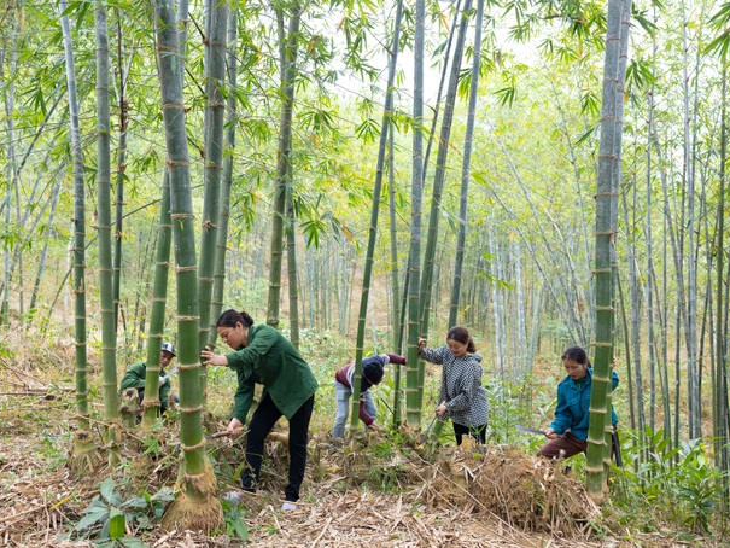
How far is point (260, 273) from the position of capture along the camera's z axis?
1677 cm

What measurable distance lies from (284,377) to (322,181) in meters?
1.36

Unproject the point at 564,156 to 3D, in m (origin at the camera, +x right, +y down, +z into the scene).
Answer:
(2.58, -1.53, 7.14)

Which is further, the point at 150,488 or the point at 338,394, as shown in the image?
the point at 338,394

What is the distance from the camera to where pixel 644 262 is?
862 centimetres

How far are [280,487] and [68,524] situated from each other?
105cm

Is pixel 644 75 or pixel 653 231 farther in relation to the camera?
pixel 653 231

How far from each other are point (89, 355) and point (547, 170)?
7.01 metres

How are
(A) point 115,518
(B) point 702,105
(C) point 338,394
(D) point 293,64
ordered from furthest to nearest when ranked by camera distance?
(B) point 702,105
(C) point 338,394
(D) point 293,64
(A) point 115,518

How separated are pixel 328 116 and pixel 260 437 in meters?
1.84

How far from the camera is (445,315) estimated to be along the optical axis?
18603mm

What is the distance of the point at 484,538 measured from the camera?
2.55 m

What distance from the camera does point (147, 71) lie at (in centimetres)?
423

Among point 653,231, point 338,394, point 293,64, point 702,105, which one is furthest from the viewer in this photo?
point 653,231

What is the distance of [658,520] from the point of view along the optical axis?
299 centimetres

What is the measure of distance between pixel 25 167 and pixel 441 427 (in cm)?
660

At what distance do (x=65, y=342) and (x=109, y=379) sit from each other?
5.21 metres

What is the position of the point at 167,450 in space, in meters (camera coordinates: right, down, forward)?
(-0.95, 0.84, 2.62)

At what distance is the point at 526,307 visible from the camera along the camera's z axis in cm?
1537

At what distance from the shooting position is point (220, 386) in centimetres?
617

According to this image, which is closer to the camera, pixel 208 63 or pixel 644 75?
pixel 208 63

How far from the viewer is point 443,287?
21417 mm

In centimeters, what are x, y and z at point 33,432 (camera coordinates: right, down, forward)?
(-233, 111, 385)
